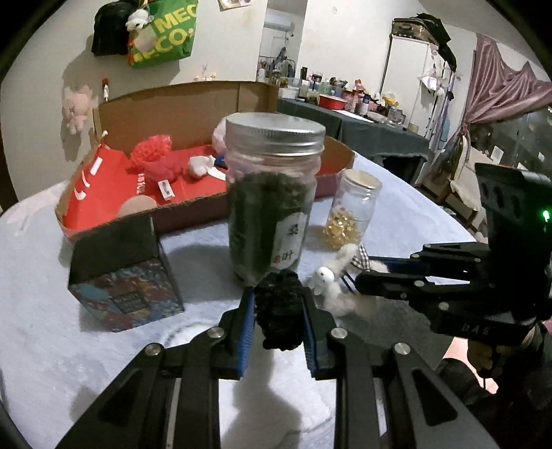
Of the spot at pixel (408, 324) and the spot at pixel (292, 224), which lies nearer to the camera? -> The spot at pixel (292, 224).
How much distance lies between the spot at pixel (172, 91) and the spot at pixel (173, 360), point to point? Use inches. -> About 16.5 inches.
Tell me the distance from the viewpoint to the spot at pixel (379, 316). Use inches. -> About 6.4 inches.
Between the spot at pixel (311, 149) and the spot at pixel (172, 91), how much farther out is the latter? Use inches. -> About 7.3 inches.
